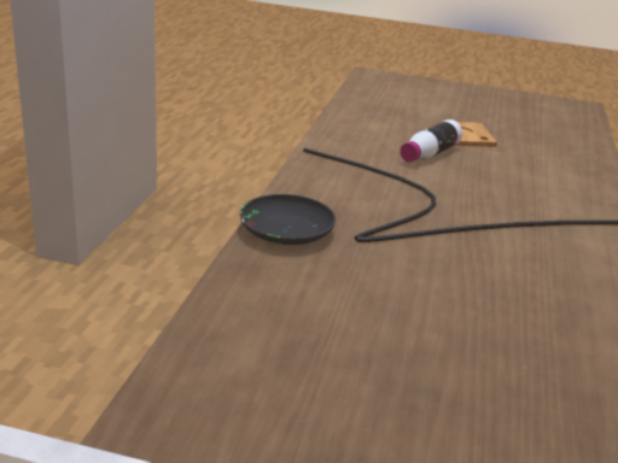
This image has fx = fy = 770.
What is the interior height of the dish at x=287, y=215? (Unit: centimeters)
1.9 cm

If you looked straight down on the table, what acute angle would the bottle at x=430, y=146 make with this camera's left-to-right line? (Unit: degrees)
51 degrees

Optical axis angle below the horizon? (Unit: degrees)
28 degrees

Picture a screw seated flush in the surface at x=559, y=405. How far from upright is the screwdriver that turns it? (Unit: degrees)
0 degrees

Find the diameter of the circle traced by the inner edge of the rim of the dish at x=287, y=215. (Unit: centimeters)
11.4 cm

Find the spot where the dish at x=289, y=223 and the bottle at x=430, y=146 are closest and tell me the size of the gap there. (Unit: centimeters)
23.2 cm

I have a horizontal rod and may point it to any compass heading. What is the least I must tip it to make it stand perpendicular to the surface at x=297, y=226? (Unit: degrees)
90 degrees

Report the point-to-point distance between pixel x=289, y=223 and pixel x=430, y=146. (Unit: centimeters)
31.5 cm

